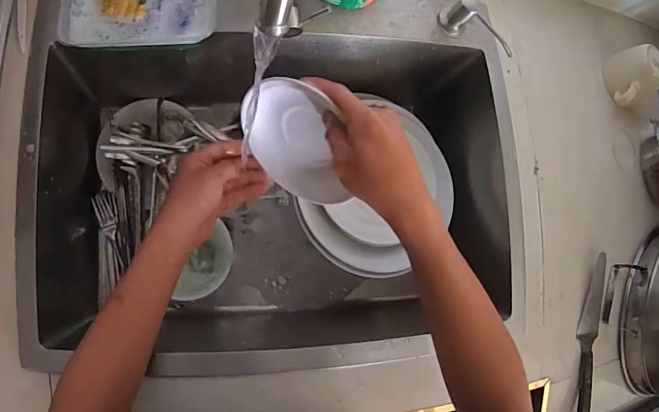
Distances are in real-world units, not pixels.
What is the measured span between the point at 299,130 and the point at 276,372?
27.0cm

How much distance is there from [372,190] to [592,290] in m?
0.440

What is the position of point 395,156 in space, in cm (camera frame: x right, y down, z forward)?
(5.1, -3.7, 33.5)

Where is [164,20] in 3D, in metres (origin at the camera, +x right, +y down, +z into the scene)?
(-0.172, -0.202, 0.426)

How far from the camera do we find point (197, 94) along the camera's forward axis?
63.4 centimetres

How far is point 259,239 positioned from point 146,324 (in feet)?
0.993

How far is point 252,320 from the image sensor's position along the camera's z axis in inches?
25.29

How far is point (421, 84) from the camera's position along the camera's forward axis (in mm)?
708

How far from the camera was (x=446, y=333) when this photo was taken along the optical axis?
1.163 ft

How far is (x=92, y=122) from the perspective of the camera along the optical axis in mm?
603

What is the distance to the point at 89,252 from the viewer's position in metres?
0.593

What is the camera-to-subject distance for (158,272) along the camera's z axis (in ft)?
1.247

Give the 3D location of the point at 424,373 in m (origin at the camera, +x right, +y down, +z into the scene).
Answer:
(0.112, 0.186, 0.466)

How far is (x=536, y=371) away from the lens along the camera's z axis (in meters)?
0.528

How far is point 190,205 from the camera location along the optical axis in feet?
1.340
